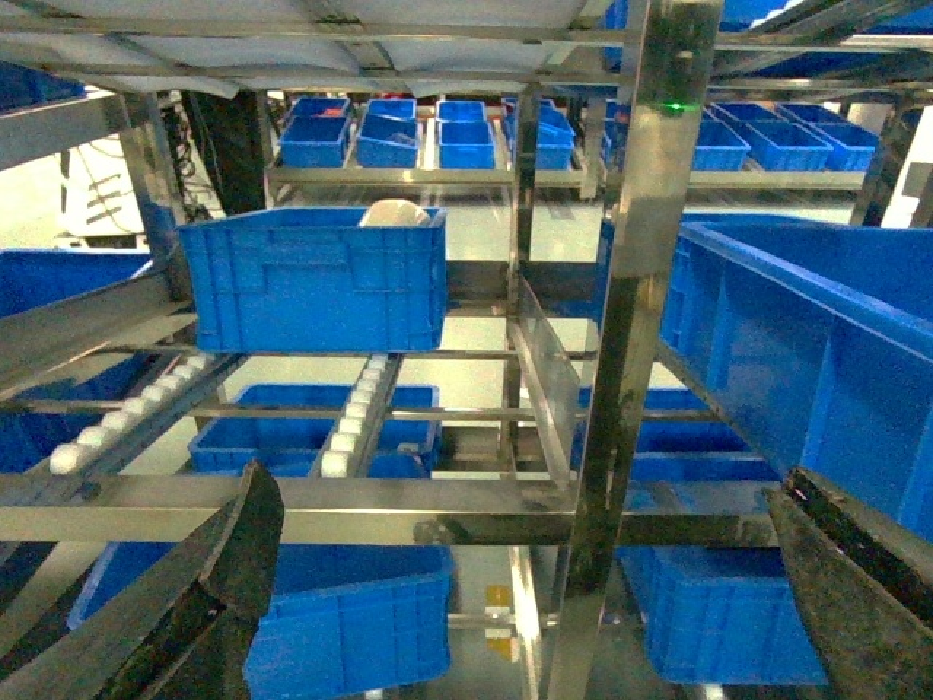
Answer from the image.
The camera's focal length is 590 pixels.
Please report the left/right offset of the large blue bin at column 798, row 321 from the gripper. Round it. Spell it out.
Right twenty-four centimetres.
